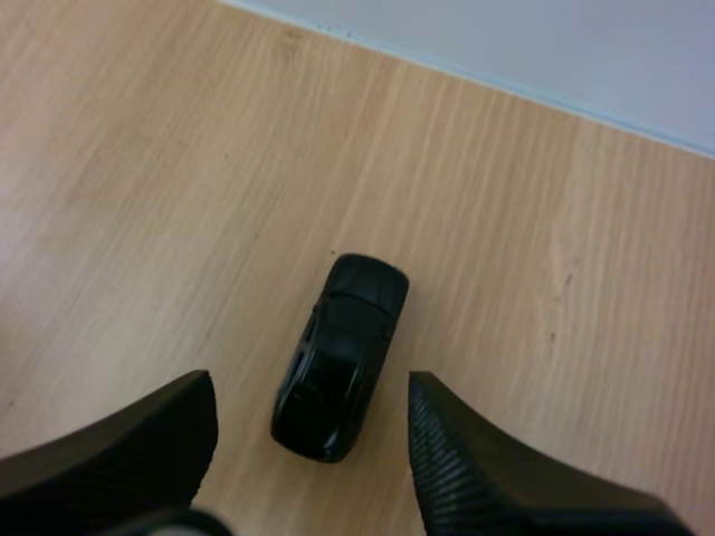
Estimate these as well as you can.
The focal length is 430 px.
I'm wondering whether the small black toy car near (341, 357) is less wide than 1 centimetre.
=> Nope.
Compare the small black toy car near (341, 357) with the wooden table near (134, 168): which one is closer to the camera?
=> The small black toy car.
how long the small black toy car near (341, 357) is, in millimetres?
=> Approx. 66 millimetres.
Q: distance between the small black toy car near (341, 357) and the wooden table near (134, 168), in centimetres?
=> Approx. 12 centimetres.
